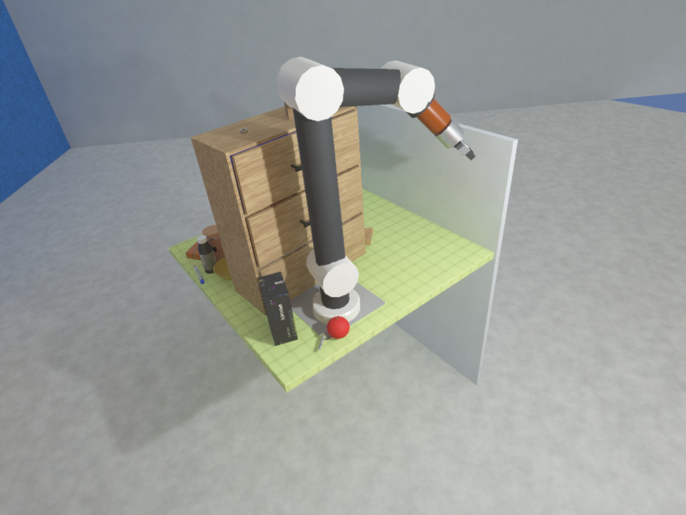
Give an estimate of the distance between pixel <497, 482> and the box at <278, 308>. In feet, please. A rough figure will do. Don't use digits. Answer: three feet
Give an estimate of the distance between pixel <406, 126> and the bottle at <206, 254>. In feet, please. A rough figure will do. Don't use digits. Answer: three feet
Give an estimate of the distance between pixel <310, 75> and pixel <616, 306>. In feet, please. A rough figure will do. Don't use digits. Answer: six feet
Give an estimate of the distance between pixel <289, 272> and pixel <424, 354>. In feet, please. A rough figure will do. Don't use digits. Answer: three feet
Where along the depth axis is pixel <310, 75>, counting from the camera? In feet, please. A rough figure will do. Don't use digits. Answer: three feet
